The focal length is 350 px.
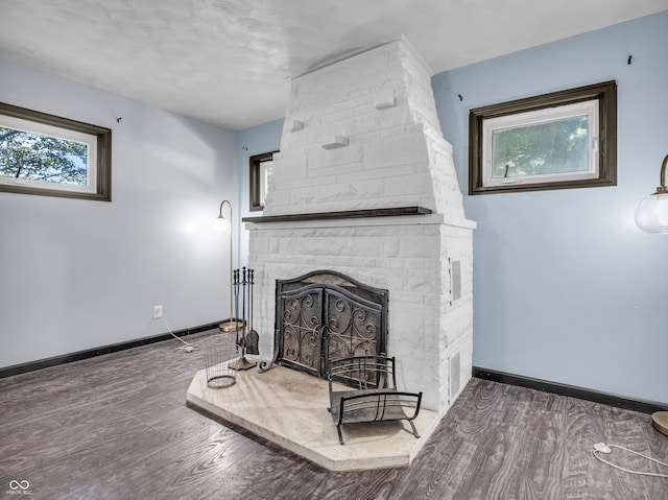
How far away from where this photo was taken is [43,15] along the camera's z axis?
7.33 ft

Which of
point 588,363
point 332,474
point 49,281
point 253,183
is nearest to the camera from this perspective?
point 332,474

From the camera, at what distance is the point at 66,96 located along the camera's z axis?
307cm

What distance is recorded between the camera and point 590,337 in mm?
2383

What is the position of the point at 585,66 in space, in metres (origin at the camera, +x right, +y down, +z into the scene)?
(1.69, -1.24, 2.39)

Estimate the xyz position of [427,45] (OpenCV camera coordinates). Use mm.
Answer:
(669, -1465, 2541)

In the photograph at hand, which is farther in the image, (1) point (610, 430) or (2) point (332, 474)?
(1) point (610, 430)

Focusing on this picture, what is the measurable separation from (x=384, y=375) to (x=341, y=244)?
0.94m

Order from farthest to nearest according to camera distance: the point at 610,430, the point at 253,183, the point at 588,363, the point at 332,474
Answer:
the point at 253,183 → the point at 588,363 → the point at 610,430 → the point at 332,474

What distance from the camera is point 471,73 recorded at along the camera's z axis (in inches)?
111

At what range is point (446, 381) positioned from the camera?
2.25 m

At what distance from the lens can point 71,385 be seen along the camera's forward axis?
2.63 m

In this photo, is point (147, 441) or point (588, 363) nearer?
point (147, 441)

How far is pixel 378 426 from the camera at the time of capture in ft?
6.53

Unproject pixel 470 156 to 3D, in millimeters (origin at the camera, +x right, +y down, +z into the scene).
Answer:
(1081, -746, 2816)

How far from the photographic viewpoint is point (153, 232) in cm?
371

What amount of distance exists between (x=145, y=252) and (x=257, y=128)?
196cm

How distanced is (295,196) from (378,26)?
1.33 metres

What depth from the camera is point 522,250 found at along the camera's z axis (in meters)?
2.61

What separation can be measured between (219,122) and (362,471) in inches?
155

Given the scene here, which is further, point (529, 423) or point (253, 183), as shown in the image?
point (253, 183)

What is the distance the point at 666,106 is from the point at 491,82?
108 centimetres

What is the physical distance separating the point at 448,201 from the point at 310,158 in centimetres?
112
